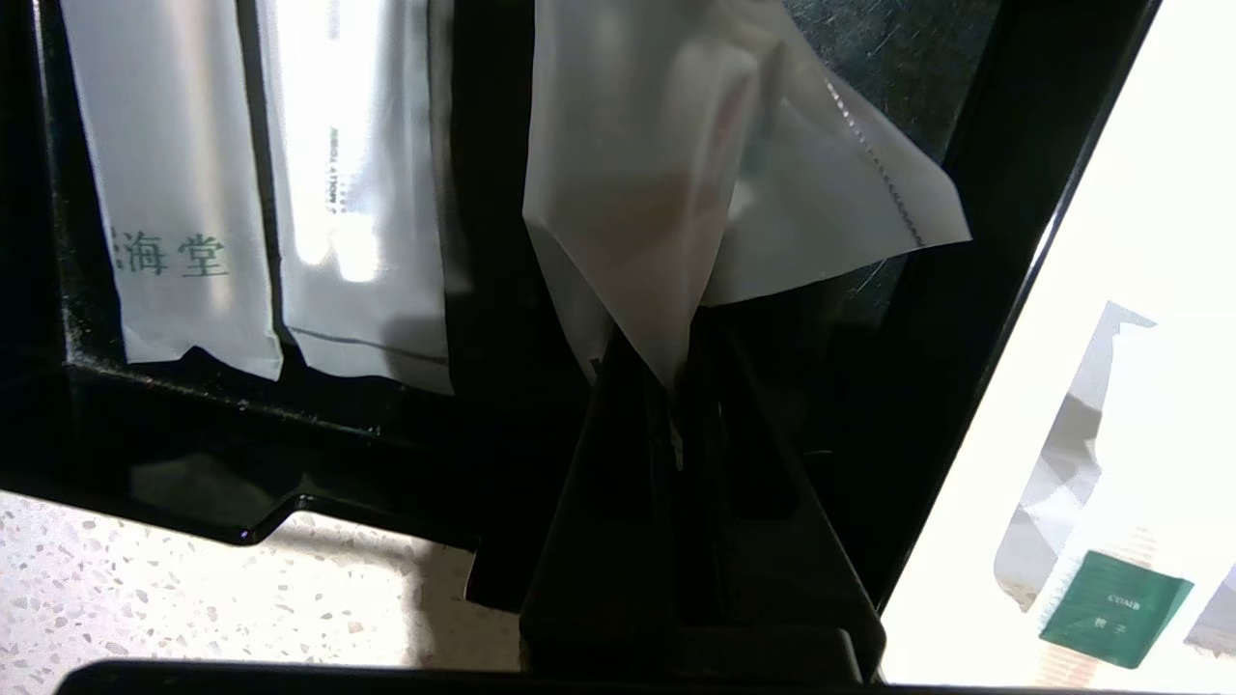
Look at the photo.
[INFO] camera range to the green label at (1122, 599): 16 cm.
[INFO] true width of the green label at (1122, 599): 3 cm.
